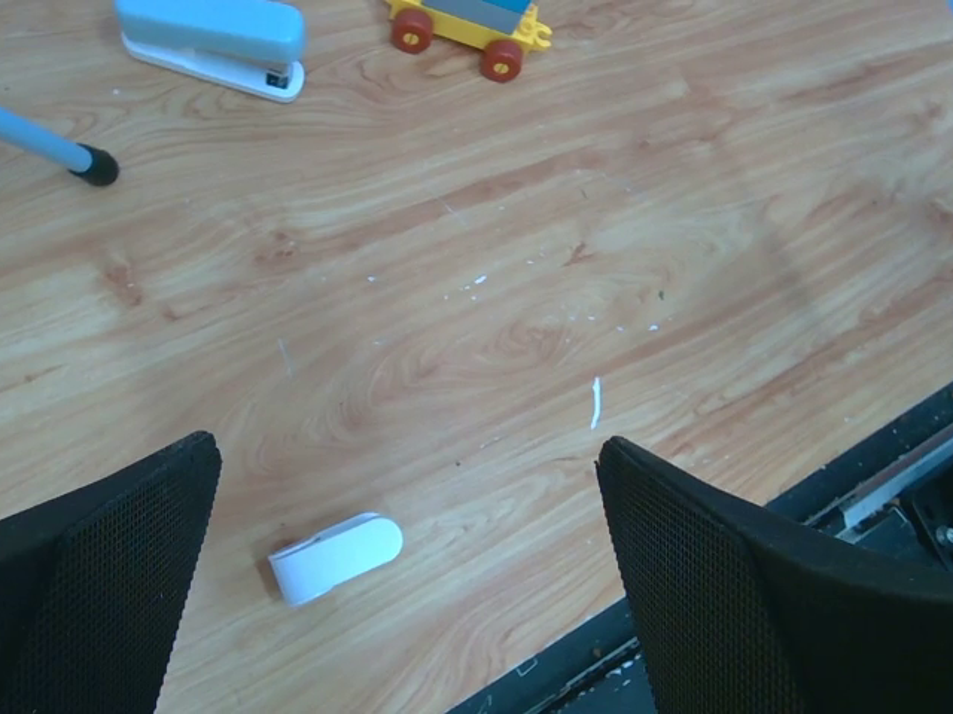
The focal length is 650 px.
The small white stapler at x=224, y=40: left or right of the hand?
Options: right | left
left
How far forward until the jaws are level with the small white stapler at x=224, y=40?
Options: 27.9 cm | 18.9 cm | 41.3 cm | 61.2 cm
27.9 cm
